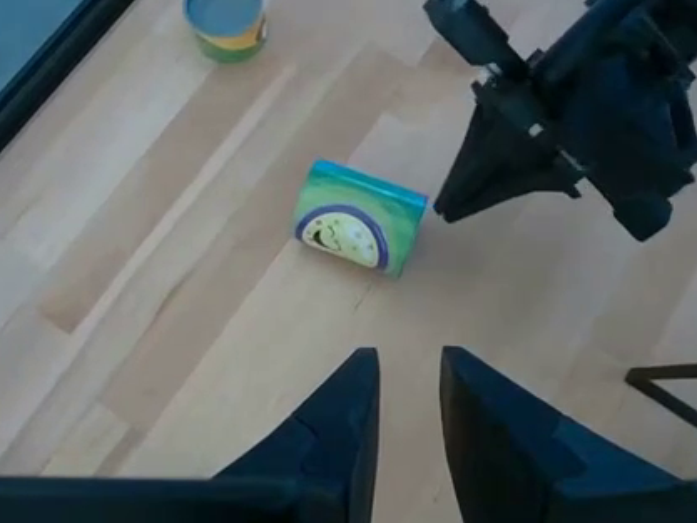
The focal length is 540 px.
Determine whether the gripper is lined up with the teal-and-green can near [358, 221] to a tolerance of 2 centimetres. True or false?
False
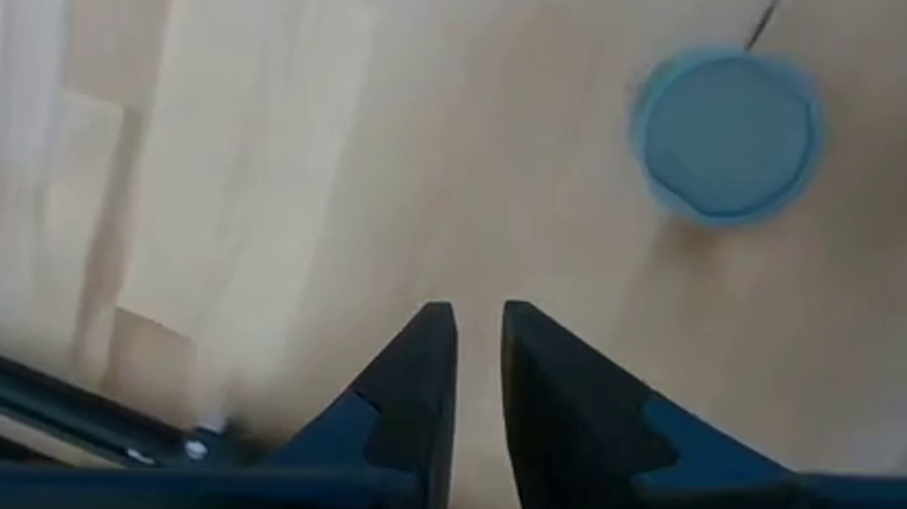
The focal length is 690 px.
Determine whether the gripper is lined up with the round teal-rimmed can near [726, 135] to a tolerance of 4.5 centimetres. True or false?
False
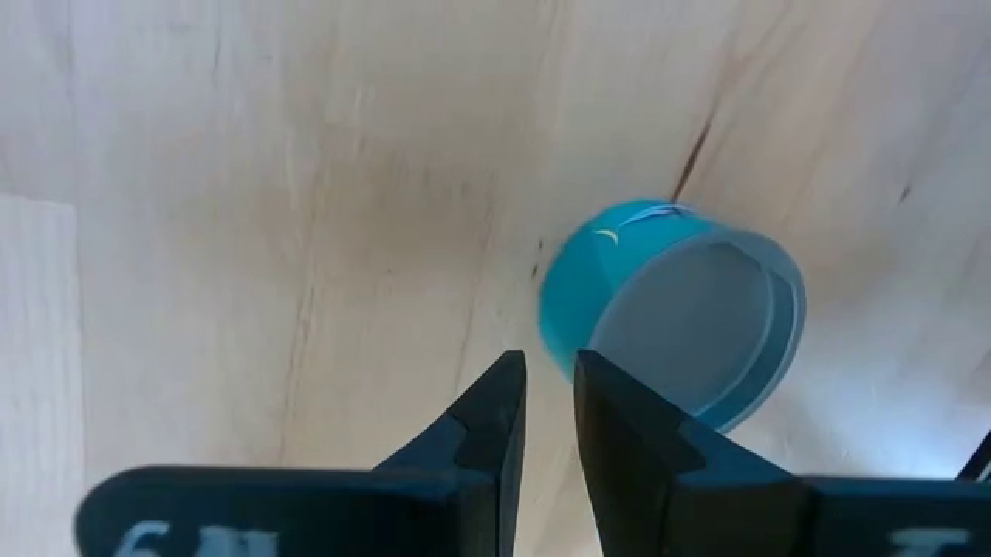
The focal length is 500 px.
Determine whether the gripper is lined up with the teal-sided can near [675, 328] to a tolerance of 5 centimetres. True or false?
True
